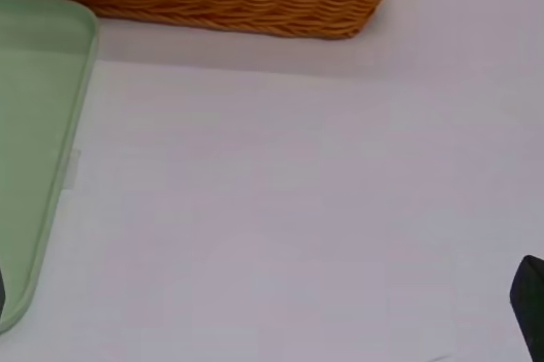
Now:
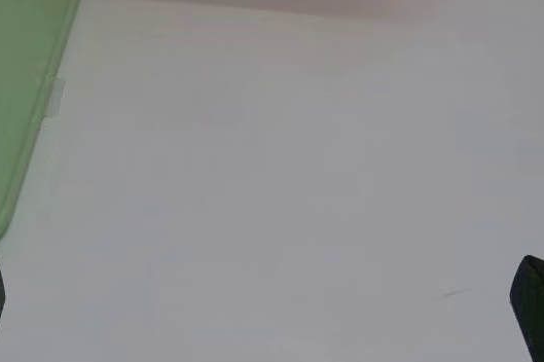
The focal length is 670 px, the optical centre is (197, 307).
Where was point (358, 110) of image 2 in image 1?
[355, 174]
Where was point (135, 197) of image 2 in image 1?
[147, 269]
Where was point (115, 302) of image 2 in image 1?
out of view
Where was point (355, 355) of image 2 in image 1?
out of view
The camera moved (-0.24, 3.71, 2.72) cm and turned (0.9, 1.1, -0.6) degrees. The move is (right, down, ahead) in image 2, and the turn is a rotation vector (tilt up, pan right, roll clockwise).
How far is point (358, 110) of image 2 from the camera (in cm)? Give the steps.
In image 1: (355, 174)
Lens distortion: small
With the camera's turn undone = (355, 174) rotated by (-0.9, -1.1, 0.6) degrees = (342, 187)
Shift in y = 187 − 110 = 77 px
Pixels from centre = 187 − 307 = -120 px
Depth = (focal length × move down − pixels from centre × move ahead) / shift = (670 × 3.71 − (-120) × 2.72) / 77 = (2485.7 − (-326.4)) / 77 = 2812.1 / 77 = 36.5 cm
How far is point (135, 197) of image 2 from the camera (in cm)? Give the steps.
In image 1: (147, 269)
Lens distortion: small
With the camera's turn undone = (147, 269) rotated by (-0.9, -1.1, 0.6) degrees = (134, 279)
Shift in y = 279 − 197 = 82 px
Pixels from centre = 279 − 307 = -28 px
Depth = (focal length × move down − pixels from centre × move ahead) / shift = (670 × 3.71 − (-28) × 2.72) / 82 = (2485.7 − (-76.16)) / 82 = 2561.86 / 82 = 31.2 cm
